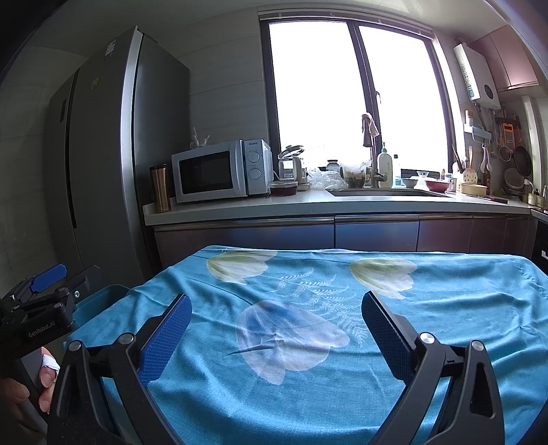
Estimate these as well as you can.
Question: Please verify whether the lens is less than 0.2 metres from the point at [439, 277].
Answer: No

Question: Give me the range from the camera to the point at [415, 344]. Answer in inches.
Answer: 2.4 inches

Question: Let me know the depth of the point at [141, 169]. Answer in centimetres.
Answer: 73.9 centimetres

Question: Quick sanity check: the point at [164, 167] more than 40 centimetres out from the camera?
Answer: Yes

